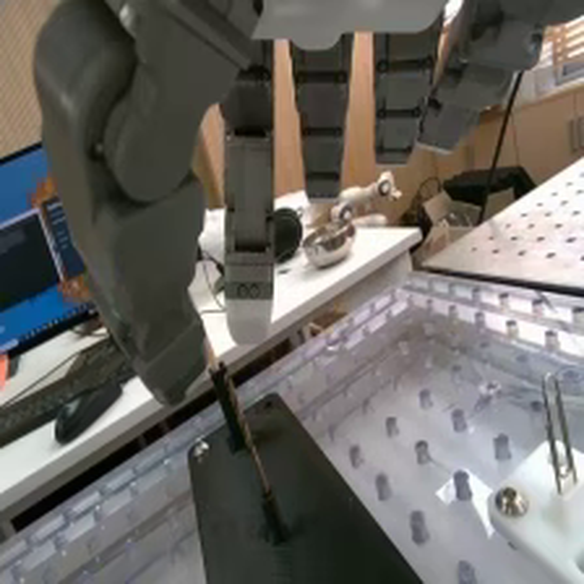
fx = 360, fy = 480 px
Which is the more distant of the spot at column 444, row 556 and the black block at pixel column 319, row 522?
The black block at pixel column 319, row 522.

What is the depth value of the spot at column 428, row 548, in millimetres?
About 137 mm.

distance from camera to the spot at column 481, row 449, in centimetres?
About 16.4 cm.

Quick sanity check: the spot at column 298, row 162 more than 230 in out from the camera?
Nope.

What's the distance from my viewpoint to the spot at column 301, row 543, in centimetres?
About 15.0 cm.

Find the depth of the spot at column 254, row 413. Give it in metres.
About 0.249 m.

